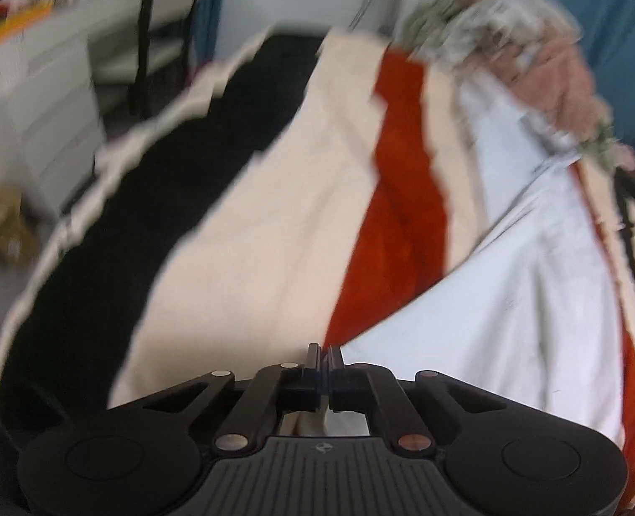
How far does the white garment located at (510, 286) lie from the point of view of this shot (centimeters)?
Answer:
around 22.8 cm
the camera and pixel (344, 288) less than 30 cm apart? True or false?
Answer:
true
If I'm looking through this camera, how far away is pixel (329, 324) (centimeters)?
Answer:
around 18.5 cm
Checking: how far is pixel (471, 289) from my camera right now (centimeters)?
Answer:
around 21.9 cm
